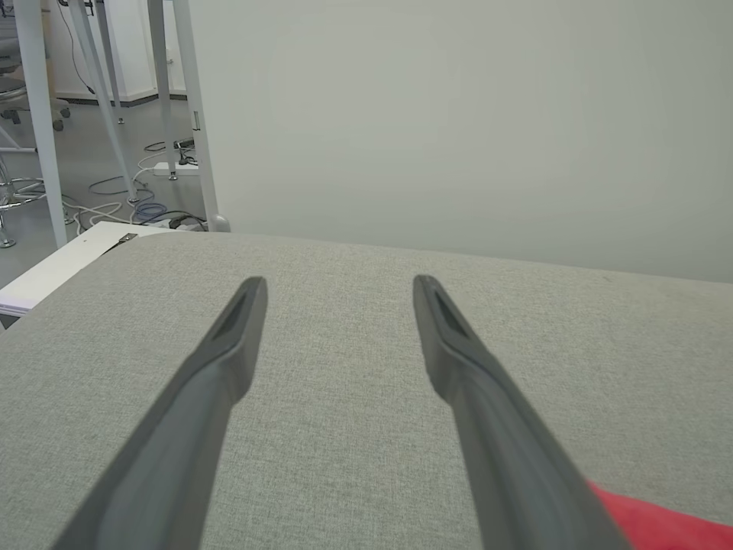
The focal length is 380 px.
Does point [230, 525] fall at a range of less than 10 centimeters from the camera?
No.

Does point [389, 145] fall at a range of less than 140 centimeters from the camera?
Yes.

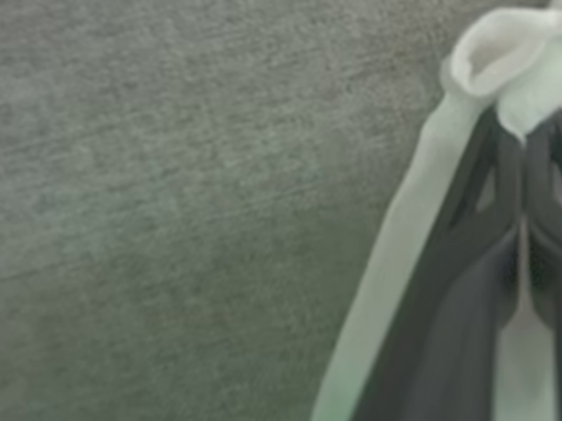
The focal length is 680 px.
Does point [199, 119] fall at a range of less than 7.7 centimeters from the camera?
No.

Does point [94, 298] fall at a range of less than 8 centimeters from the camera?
No.

